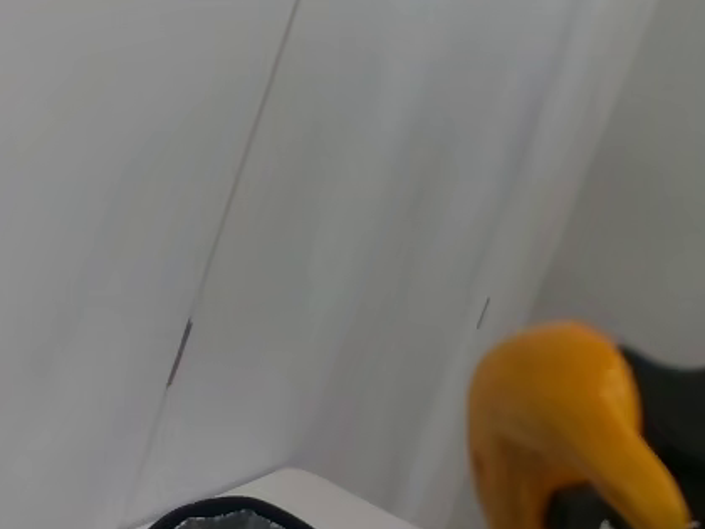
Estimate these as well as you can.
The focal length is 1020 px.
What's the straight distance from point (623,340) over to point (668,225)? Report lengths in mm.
Roughly 179 millimetres

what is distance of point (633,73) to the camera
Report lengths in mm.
Roughly 1544 millimetres

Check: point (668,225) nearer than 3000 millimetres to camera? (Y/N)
Y

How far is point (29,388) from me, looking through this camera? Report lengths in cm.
Roughly 48.1 centimetres

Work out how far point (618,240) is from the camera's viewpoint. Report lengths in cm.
Roughly 155.1 centimetres

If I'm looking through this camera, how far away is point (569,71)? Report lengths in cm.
Roughly 118.8 centimetres

